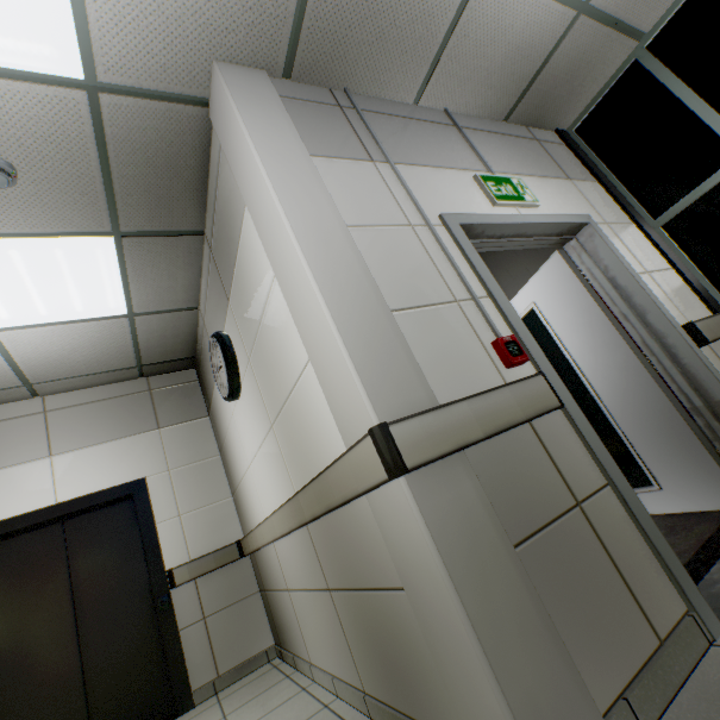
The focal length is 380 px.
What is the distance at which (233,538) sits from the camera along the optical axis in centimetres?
406

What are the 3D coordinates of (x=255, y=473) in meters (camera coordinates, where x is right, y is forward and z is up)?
(-0.86, 3.10, -0.93)

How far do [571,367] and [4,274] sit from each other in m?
4.40

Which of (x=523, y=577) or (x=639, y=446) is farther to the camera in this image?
(x=639, y=446)

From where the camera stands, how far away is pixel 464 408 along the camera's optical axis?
1475 millimetres

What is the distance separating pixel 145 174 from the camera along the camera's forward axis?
7.91 ft

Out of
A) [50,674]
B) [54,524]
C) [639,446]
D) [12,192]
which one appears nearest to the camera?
[12,192]

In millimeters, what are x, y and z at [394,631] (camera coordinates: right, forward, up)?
(139, 1546, -1107)

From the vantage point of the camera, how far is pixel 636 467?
3030 mm

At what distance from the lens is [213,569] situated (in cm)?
382

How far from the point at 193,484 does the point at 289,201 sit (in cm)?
357

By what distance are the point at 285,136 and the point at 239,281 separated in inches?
35.7

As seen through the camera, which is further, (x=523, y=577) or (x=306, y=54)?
(x=306, y=54)

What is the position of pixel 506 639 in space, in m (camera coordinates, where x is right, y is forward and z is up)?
(0.43, 1.13, -0.83)

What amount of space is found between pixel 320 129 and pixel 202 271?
175 cm

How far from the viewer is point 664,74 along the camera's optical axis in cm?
307

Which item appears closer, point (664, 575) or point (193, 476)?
point (664, 575)

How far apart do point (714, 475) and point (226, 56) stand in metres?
3.85

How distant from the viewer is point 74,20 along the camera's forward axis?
5.56ft

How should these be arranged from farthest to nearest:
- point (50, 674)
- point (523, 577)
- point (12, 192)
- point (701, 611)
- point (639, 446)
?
1. point (50, 674)
2. point (639, 446)
3. point (12, 192)
4. point (701, 611)
5. point (523, 577)

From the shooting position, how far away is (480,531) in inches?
49.9

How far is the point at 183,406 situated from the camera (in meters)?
4.54

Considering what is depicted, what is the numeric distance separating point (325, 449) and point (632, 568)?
51.3 inches
